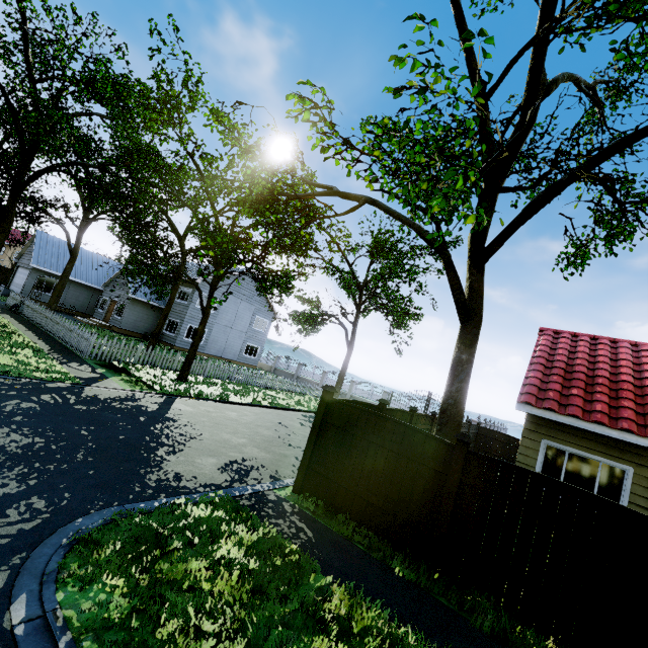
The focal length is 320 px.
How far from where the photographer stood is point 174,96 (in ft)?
31.0

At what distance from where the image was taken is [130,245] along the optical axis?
16156 millimetres

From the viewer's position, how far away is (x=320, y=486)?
6.70 metres

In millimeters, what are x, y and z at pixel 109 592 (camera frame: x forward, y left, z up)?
(3188, 2107, -2645)

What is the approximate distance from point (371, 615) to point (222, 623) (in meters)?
1.68

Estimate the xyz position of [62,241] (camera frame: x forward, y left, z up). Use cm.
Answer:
(3206, 2590, 817)

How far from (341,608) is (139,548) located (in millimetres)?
2502

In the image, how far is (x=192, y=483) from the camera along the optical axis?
19.5ft

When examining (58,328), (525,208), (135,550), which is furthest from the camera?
(58,328)

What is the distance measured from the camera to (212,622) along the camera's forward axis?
322cm

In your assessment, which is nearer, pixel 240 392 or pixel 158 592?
pixel 158 592

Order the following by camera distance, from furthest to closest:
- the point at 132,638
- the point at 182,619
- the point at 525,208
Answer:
the point at 525,208 → the point at 182,619 → the point at 132,638

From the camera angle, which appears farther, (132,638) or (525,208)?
(525,208)

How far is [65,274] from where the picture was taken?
79.0 feet

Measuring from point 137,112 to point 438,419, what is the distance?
64.1 ft

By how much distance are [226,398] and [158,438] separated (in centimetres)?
714

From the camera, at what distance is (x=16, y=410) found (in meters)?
6.64

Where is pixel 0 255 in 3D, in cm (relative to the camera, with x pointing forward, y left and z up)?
(5659, 5651, 1194)

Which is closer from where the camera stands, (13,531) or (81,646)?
(81,646)

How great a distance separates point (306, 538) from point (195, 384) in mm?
11565

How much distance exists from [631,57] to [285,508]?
1053cm

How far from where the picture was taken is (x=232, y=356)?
107ft

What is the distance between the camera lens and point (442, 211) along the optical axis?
6.36 m
